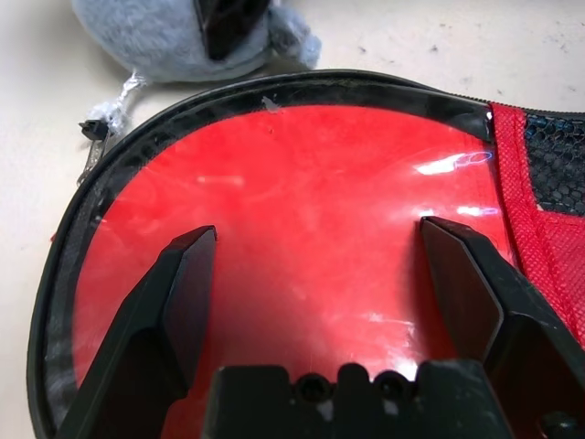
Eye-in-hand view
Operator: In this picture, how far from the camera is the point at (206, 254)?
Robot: 108 mm.
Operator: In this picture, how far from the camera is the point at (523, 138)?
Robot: 131 mm.
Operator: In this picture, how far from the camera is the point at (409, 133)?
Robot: 135 mm.
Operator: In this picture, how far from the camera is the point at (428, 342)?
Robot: 105 mm.
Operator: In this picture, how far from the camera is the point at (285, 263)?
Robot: 116 mm.
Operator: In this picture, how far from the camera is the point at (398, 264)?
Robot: 114 mm.
